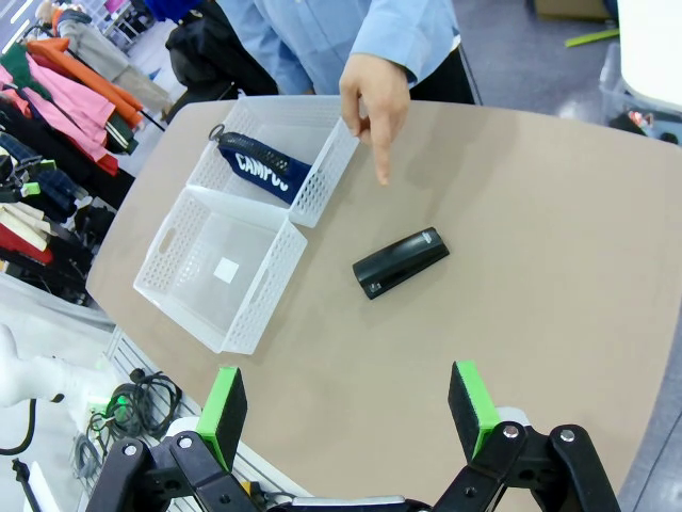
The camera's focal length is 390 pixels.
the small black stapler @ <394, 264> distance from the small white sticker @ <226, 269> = 32.4 cm
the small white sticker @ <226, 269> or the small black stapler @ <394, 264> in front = the small black stapler
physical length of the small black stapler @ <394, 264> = 11.1 cm
